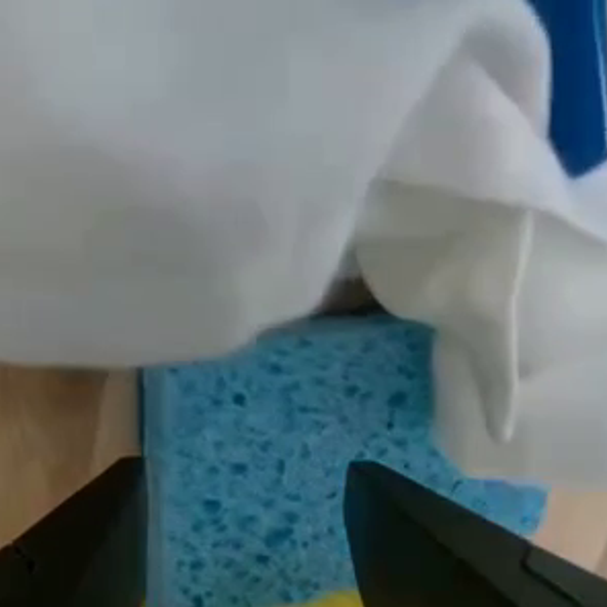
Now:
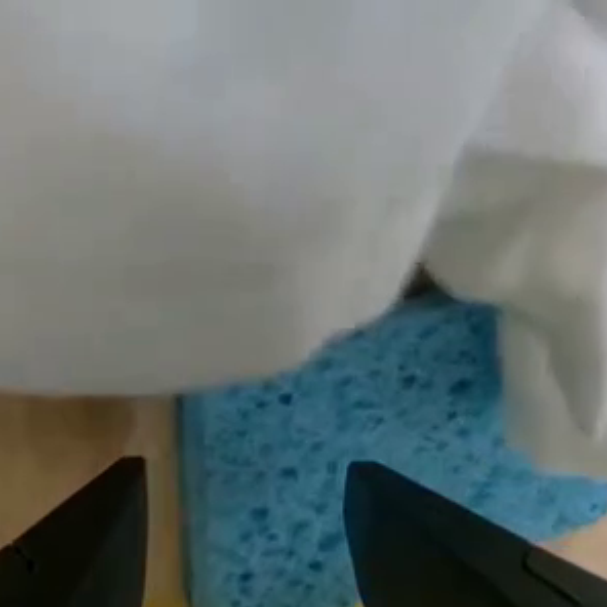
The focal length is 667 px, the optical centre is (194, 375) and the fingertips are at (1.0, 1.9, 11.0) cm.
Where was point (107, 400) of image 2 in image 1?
[75, 373]
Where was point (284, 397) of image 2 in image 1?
[238, 397]
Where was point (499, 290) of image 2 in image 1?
[428, 310]
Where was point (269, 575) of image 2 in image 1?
[218, 565]
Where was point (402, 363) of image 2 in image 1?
[346, 374]
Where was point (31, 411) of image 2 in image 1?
[4, 381]
